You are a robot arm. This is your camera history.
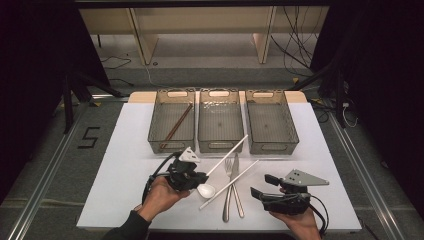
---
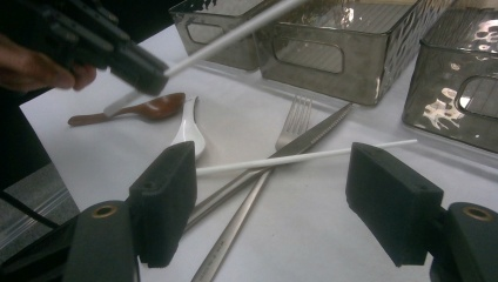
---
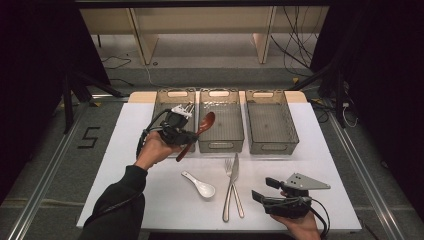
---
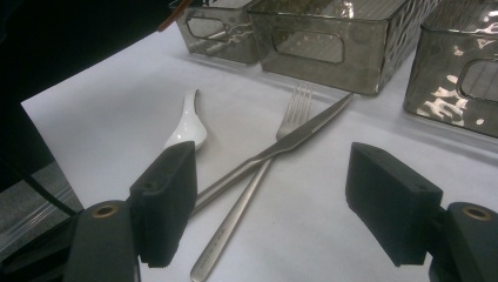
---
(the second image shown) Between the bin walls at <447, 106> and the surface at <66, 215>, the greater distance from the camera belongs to the surface at <66, 215>.
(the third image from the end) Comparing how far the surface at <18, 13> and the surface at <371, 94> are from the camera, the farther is the surface at <371, 94>.
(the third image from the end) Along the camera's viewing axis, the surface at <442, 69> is 0.177m out.
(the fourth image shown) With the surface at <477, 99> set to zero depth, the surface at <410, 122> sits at 0.042m.
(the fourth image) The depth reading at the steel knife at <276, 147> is 0.228m.
